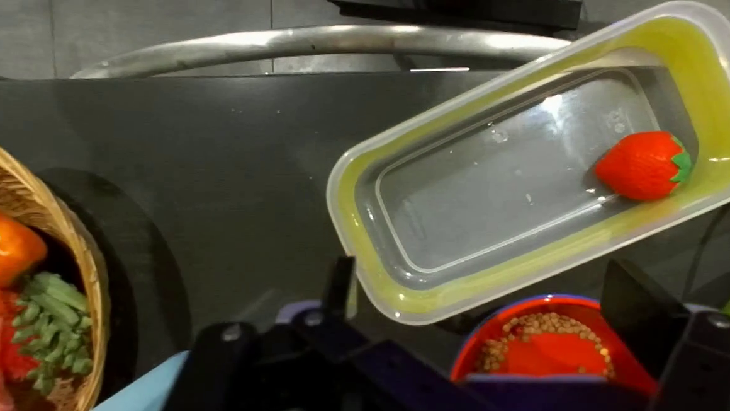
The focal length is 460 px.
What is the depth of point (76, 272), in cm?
33.3
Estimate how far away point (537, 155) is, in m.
0.318
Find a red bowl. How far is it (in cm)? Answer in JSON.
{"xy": [540, 359], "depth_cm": 32.6}
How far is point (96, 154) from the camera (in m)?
0.342
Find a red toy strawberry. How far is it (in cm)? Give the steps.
Position in the image: (644, 165)
Opposite edges: (620, 140), (670, 193)
Span in the image = sqrt((670 - 620)**2 + (193 - 140)**2) = 73 px
True span ~ 4.3 cm
Distance from the camera = focal length * true span / span in the image = 460 * 4.3 / 73 = 27.1 cm
